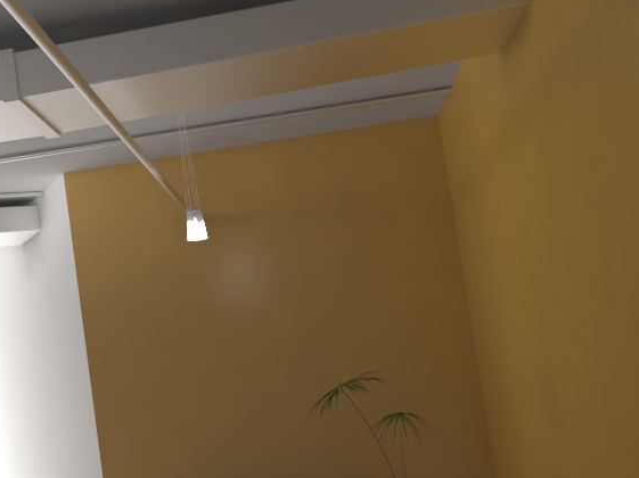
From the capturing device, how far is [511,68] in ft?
23.5

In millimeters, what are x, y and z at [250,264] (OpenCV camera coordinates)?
(-734, 271, 10635)

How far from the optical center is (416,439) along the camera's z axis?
10.4 meters

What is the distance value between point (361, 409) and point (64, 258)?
11.9 ft

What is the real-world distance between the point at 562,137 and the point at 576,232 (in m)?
0.57

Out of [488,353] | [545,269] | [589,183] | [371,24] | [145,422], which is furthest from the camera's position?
[145,422]

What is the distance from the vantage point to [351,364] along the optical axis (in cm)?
1050

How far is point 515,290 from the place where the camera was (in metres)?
8.07

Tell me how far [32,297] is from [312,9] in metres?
7.14

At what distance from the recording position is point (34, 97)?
643 centimetres

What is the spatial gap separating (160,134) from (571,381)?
477cm

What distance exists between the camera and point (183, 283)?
1061 centimetres

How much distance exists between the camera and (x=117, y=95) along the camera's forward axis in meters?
6.71

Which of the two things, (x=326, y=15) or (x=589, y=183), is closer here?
(x=589, y=183)

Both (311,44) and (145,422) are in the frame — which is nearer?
(311,44)

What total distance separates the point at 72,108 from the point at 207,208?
3961 mm

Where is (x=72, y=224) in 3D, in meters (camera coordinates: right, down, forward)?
(-2.64, -0.15, 10.69)

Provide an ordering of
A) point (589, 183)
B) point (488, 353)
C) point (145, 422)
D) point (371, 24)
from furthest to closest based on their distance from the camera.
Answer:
point (145, 422) > point (488, 353) > point (371, 24) > point (589, 183)

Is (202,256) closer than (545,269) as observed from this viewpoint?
No

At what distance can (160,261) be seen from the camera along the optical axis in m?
10.6

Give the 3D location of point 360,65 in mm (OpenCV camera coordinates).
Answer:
(278, -1193, 7079)

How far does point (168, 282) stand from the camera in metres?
10.6

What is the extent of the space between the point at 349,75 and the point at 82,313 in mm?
4696
